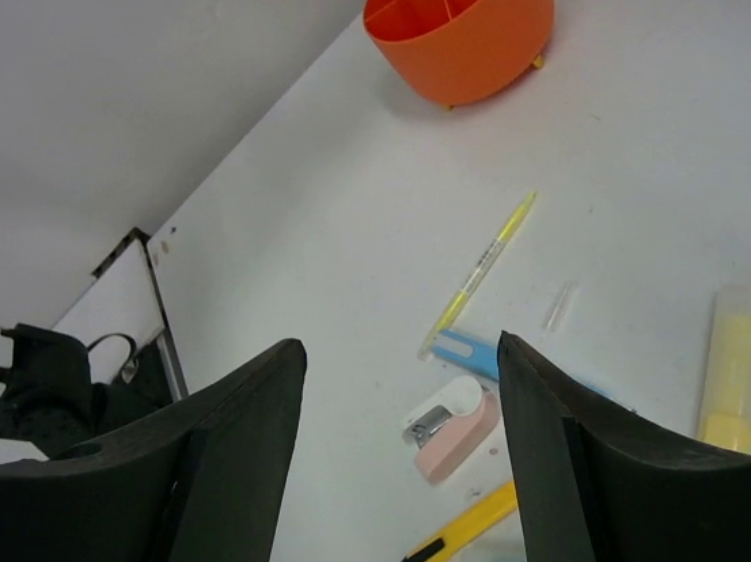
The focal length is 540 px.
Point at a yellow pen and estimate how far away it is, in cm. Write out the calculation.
Pixel: (515, 221)
Opposite edges: (420, 357), (533, 192)
Apparent span = sqrt((533 - 420)^2 + (357 - 192)^2) = 200 px
Actual span ≈ 14.8 cm
Distance = focal length * actual span / apparent span = 540 * 14.8 / 200 = 40.0 cm
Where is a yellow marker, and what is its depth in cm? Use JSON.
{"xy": [500, 502], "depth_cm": 30.4}
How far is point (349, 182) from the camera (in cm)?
52.4
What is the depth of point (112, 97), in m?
0.617
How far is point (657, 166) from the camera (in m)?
0.354
